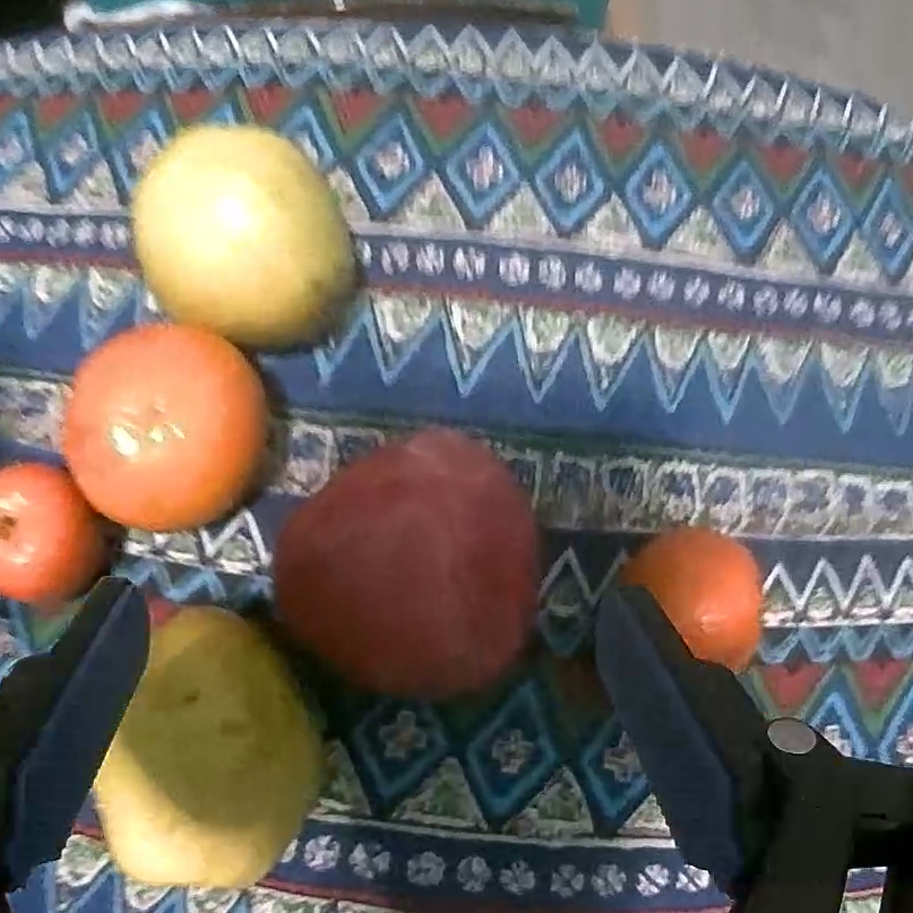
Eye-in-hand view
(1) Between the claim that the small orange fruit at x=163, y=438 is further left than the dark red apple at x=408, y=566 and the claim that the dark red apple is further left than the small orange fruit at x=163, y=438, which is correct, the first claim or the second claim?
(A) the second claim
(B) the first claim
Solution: B
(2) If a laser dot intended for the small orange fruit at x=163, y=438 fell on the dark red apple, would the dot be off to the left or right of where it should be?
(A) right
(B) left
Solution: A
